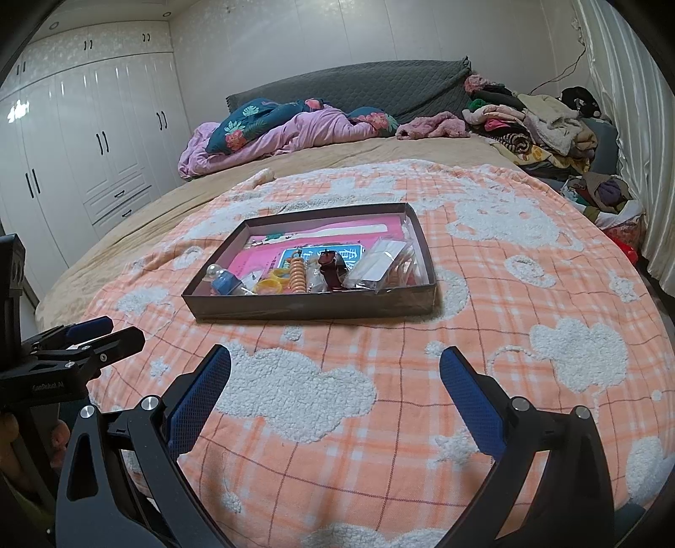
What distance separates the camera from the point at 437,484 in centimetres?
12.7

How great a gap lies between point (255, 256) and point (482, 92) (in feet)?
6.087

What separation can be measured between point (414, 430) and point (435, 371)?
5.8 centimetres

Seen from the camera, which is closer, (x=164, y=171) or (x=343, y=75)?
(x=343, y=75)

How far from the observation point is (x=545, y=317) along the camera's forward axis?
0.693ft

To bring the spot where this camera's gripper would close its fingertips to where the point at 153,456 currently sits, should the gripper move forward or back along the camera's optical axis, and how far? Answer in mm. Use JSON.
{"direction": "back", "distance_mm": 87}

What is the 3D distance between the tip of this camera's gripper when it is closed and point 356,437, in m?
0.102

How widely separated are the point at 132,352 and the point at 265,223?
369 millimetres

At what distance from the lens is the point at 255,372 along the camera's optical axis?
9.43 inches

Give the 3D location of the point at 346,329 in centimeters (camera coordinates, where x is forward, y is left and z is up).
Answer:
(26.6, -1.2, -5.4)

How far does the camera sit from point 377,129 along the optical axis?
4.514ft

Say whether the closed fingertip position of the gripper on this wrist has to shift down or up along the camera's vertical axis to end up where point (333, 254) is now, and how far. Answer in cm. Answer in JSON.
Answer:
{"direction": "up", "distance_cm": 5.9}

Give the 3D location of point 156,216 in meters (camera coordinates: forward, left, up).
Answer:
(0.912, 0.778, 0.265)

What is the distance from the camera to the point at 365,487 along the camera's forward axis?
0.139 metres

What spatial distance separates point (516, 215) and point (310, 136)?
1325mm

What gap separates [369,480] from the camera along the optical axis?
0.142 m

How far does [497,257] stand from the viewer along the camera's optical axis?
30.7 cm

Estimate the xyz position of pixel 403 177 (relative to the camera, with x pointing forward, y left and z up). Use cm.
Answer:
(66.3, -19.0, 27.7)

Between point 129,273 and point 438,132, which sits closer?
point 129,273

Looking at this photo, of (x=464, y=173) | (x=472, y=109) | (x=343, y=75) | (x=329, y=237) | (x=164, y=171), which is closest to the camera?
(x=329, y=237)

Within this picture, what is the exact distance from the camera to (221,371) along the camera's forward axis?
0.324 feet

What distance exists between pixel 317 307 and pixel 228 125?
1582mm

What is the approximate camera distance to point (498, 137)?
3.884ft

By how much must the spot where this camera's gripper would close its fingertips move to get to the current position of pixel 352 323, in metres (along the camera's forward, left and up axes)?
(0.141, -0.017, -0.012)

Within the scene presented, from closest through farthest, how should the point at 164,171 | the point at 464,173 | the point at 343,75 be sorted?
the point at 464,173 < the point at 343,75 < the point at 164,171

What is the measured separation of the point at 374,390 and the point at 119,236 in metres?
1.197
